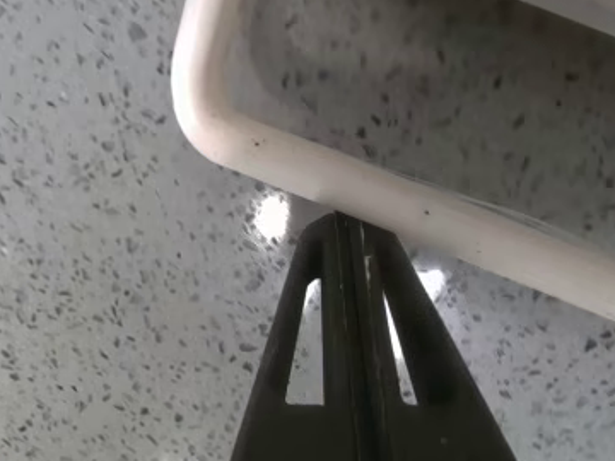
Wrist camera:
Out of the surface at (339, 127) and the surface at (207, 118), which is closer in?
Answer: For the surface at (339, 127) versus the surface at (207, 118), closer to the camera is the surface at (207, 118).
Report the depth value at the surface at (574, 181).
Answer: The surface at (574, 181) sits 14.3 centimetres from the camera.
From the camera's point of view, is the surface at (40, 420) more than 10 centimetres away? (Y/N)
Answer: Y
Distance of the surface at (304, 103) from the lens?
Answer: Looking through the camera, the surface at (304, 103) is about 14.8 centimetres away.
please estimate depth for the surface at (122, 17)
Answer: The camera is separated from the surface at (122, 17) by 14.9 centimetres.
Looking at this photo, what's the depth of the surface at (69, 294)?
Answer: The distance between the lens and the surface at (69, 294) is 17.7 centimetres.
